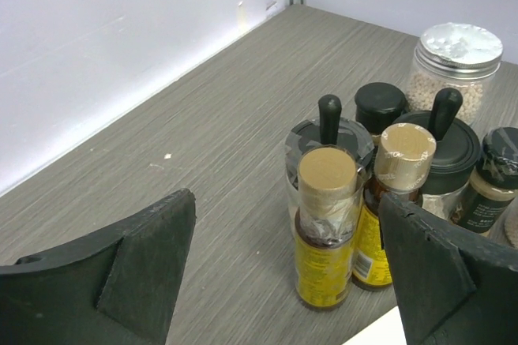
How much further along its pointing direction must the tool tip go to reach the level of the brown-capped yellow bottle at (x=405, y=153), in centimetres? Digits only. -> 2.9
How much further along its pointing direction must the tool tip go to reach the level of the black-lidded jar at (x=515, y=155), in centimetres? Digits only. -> 6.3
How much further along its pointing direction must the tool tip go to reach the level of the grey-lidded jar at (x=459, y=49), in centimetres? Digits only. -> 12.8
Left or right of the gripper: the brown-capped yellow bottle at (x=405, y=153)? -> right
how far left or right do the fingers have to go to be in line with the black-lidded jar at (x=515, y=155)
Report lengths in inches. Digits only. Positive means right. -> 5.9
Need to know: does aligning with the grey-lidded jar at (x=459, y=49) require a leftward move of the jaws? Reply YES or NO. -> NO
